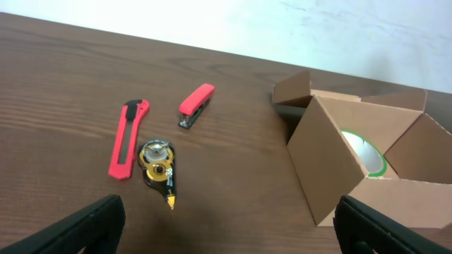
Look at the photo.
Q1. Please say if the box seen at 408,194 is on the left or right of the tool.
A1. Right, judging by the image.

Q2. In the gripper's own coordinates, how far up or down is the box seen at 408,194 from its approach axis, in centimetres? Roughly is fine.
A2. Go 10 centimetres down.

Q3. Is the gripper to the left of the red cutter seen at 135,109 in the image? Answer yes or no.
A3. No.

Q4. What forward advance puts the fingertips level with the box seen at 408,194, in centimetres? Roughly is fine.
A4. About 11 centimetres.

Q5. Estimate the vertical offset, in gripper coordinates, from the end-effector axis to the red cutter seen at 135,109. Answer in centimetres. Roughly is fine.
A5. Move the gripper 5 centimetres down.

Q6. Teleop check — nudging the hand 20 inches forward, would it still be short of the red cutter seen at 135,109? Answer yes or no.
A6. No.

